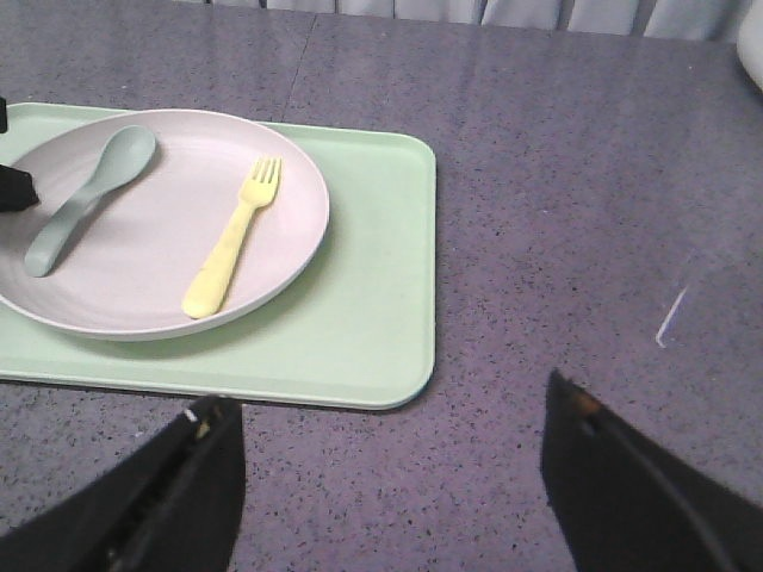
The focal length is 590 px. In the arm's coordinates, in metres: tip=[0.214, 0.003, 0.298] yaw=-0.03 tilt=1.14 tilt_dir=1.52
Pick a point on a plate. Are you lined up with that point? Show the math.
Plate: pixel (143, 275)
Spot straight below the gripper: below the picture
Error right in the picture ~ -0.156 m
Error up in the picture ~ 0.214 m
Picture right, in the arm's axes = (cos(yaw), sin(yaw)) = (cos(-0.03), sin(-0.03)) = (1.000, -0.030)
Picture up, in the arm's axes = (-sin(yaw), cos(yaw)) = (0.030, 1.000)
Move = error right * picture right + error up * picture up = -0.156 * (1.000, -0.030) + 0.214 * (0.030, 1.000) = (-0.150, 0.219) m
Target = tip + move = (0.214, 0.003) + (-0.150, 0.219) = (0.064, 0.222) m
Length of the move = sqrt((-0.150)**2 + 0.219**2) = 0.265 m
Lined up (within 0.02 m)? 0.265 >= 0.02, so no
